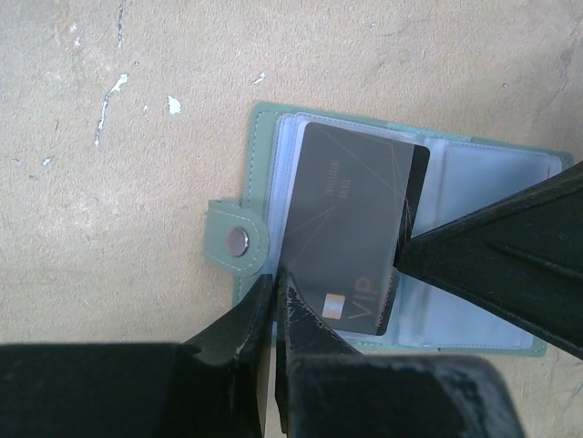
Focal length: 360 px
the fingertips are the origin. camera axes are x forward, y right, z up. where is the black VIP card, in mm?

(2, 35, 42)

